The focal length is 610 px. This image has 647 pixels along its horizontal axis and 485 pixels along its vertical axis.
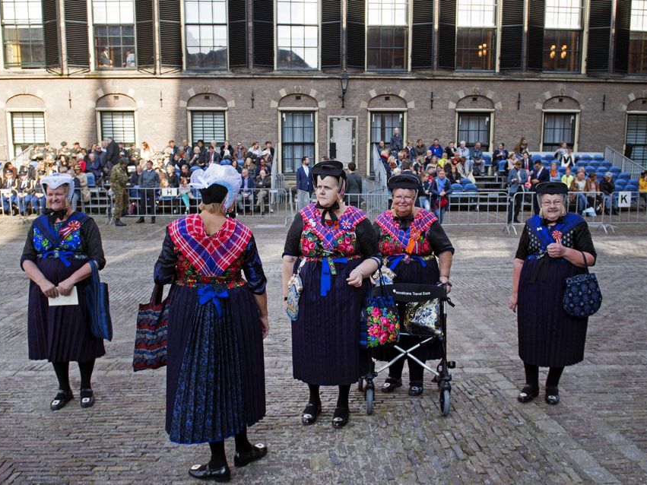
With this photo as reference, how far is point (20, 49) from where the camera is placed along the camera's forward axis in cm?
2122

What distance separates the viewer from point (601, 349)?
641 centimetres

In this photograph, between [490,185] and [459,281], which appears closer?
[459,281]

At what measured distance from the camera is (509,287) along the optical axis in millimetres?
9175

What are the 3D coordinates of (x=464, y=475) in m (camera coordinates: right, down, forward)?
(0.88, 1.46, 3.86)

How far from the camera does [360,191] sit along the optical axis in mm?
15814

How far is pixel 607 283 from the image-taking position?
371 inches

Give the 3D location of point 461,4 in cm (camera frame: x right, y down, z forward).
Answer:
(495, -858, 2221)

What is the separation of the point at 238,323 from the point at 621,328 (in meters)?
5.26

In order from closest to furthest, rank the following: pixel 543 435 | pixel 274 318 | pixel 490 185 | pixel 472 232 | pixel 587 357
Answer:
pixel 543 435 → pixel 587 357 → pixel 274 318 → pixel 472 232 → pixel 490 185

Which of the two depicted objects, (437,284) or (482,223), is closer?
(437,284)

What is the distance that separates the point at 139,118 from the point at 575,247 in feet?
63.2

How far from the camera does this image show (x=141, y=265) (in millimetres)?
10773

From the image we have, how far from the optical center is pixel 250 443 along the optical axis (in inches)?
161

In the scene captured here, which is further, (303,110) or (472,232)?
(303,110)

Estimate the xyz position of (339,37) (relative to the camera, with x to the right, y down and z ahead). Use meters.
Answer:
(0.56, -7.25, 21.67)

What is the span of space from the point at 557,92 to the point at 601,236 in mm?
10237

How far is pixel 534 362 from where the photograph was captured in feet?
16.3

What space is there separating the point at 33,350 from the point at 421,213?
330 centimetres

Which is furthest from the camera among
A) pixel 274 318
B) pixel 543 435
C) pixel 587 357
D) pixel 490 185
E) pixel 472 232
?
pixel 490 185

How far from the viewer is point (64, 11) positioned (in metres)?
20.8

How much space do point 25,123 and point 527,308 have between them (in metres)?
21.2

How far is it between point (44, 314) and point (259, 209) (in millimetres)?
13482
